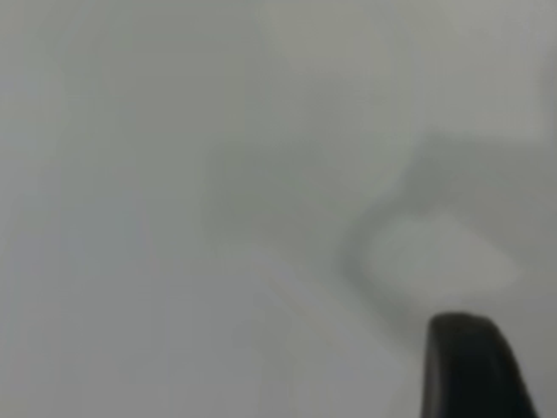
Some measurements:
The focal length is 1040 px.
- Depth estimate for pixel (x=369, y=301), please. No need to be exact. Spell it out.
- twenty-nine centimetres
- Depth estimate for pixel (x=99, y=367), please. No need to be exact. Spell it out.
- thirty-one centimetres
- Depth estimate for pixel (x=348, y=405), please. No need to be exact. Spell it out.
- twenty-nine centimetres
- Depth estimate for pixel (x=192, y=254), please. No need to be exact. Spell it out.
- thirty-one centimetres
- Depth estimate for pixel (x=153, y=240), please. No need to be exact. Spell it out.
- thirty-two centimetres
